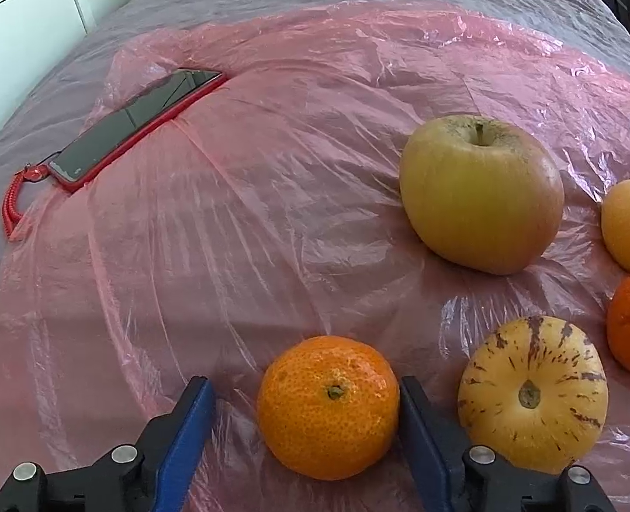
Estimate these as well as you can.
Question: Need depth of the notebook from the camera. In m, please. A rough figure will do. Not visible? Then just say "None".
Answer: None

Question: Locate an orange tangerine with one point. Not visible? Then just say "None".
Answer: (328, 408)

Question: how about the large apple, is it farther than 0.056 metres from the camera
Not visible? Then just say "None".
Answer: Yes.

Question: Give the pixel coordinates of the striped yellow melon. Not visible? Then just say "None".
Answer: (533, 394)

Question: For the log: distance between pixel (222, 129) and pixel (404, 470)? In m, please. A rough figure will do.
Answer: 0.19

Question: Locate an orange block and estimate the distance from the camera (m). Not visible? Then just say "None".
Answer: None

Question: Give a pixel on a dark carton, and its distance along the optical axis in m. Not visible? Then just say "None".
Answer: None

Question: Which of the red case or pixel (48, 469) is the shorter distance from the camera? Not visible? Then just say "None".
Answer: pixel (48, 469)

